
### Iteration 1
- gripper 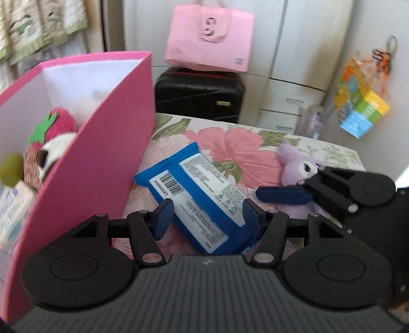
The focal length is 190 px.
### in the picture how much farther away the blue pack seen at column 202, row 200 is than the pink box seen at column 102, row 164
It's 2.0 inches deeper.

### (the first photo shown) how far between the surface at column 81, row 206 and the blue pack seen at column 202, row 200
About 4.2 inches.


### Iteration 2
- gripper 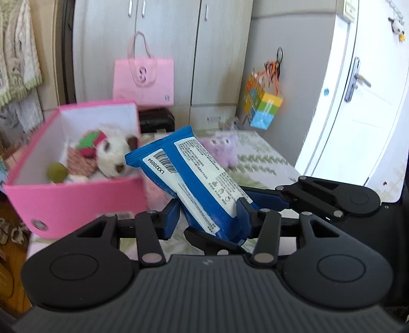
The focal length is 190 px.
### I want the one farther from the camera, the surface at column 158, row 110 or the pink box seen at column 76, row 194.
the surface at column 158, row 110

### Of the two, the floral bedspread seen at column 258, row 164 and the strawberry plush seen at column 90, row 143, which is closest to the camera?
The closer one is the strawberry plush.

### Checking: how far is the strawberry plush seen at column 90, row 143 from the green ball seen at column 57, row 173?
I'd say 3.6 inches.


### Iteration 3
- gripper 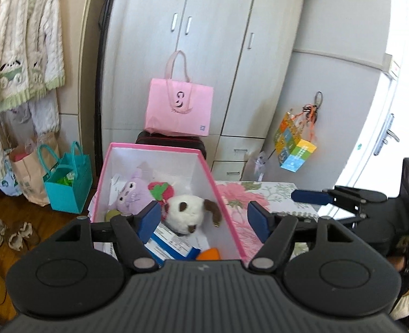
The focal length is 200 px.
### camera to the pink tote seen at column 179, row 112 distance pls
Its depth is about 37.0 inches.

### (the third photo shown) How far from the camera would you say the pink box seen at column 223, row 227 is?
It's 12.5 inches away.

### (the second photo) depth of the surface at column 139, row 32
Looks like 31.6 inches.

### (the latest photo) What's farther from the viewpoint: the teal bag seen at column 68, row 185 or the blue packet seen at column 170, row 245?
I'd go with the teal bag.

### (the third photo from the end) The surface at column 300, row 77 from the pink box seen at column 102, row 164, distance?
Close to 38.3 inches.

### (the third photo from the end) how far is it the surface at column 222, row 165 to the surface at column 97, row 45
They're about 41.8 inches apart.

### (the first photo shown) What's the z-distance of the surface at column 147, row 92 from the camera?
8.1 inches from the camera.

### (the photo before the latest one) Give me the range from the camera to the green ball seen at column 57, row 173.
Close to 11.0 inches.

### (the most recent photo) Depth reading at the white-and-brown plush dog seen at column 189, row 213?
Its depth is about 13.7 inches.

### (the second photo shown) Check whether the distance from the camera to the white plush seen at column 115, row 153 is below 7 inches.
No.

